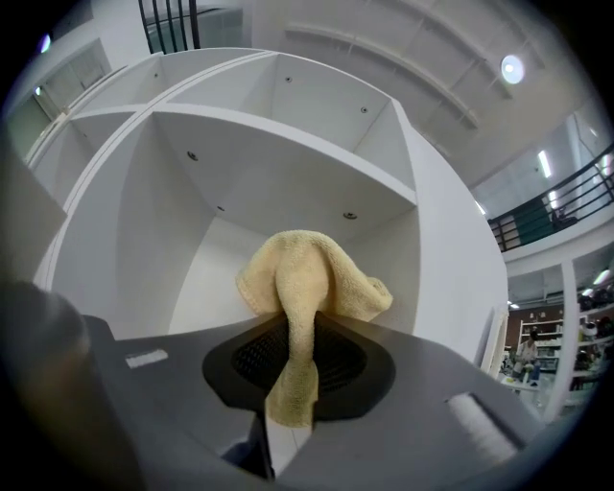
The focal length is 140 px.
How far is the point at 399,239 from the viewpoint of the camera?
0.113m

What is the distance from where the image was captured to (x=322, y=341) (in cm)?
8.4

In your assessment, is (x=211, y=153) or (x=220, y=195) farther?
(x=220, y=195)

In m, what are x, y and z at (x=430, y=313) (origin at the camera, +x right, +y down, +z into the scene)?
(0.085, 0.049, 0.075)

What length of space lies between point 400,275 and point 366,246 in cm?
6.5

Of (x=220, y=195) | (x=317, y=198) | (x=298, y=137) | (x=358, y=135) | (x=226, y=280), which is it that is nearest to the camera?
(x=298, y=137)

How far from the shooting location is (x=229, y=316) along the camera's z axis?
9.76 inches

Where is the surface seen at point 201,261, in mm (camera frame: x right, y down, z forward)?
(-212, 40, 259)

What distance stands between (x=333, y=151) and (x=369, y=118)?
0.308 metres

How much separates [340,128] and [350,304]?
397mm

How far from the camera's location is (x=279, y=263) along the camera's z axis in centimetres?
11.0

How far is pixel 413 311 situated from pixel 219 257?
0.314 meters

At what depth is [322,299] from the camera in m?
0.103

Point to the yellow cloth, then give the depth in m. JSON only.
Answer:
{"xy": [305, 279], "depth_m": 0.102}

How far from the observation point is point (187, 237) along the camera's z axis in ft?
0.714

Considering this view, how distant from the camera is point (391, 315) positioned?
0.101 metres

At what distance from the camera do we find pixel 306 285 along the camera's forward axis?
0.330 feet

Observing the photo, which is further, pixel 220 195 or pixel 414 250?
pixel 220 195
